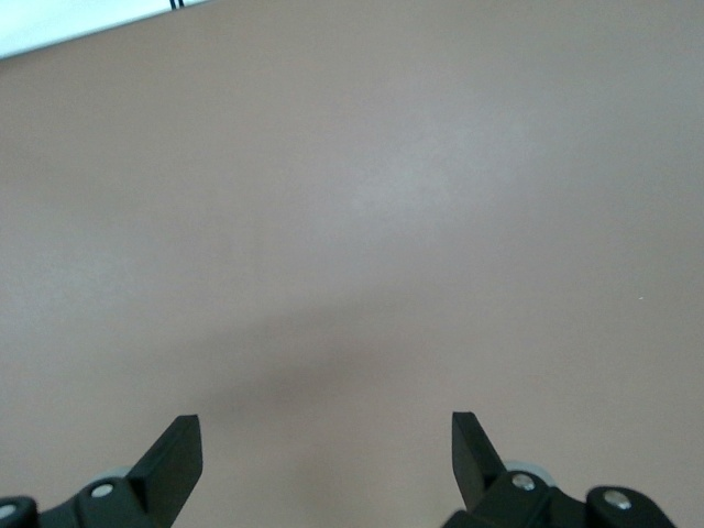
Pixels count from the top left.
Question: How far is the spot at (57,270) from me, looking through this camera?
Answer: 0.656m

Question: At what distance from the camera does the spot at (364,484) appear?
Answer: 0.669m

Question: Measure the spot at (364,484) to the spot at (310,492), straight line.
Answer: 0.087m

